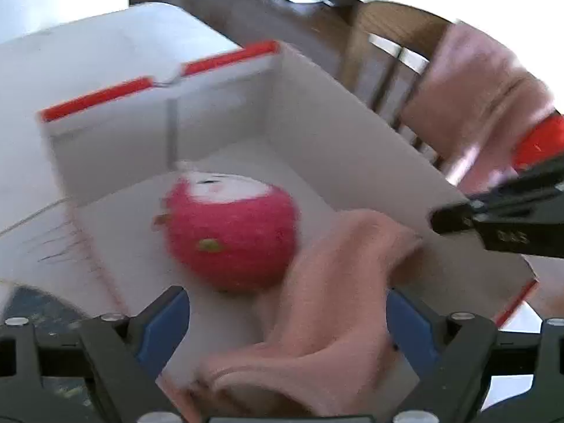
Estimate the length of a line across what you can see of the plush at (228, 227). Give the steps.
Actual size ≈ 7.4 cm
Edges: (208, 284), (247, 177)
Size in the image = sqrt((247 - 208)^2 + (284 - 177)^2) = 114 px
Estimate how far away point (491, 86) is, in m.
0.61
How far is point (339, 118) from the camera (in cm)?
33.3
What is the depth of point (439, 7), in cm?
171.3
